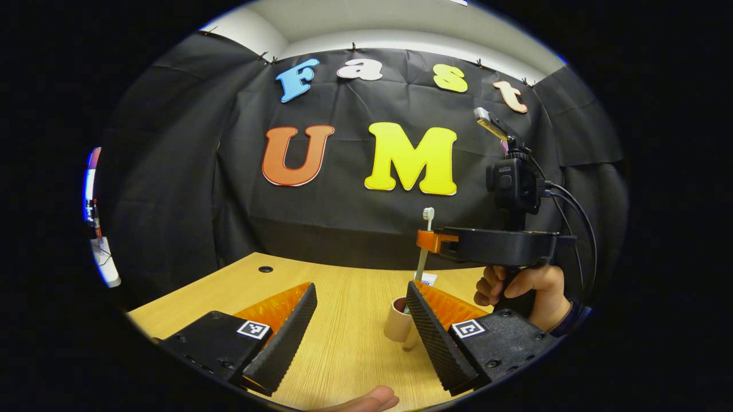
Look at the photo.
> What depth does the camera see point (292, 114) at in meters? Reply in plain English.
In camera coordinates, point (292, 114) has a depth of 0.610 m.
> What depth does the camera see the cup at pixel (398, 320) at in meters? Reply in plain English.
In camera coordinates, the cup at pixel (398, 320) has a depth of 0.258 m.
> What depth does the camera see point (278, 312) at in meters? Reply in plain English.
In camera coordinates, point (278, 312) has a depth of 0.086 m.
> What depth does the camera see point (448, 272) at in meters? Reply in plain English.
In camera coordinates, point (448, 272) has a depth of 0.599 m.
> What depth does the camera see point (344, 327) at in meters? Reply in plain English.
In camera coordinates, point (344, 327) has a depth of 0.300 m.
> What depth does the camera see point (360, 278) at in meters? Reply in plain English.
In camera coordinates, point (360, 278) has a depth of 0.545 m.
> For this image, determine the depth of point (286, 153). [meters] Reply in plain English.
Along the camera's viewing axis, point (286, 153) is 0.611 m out.
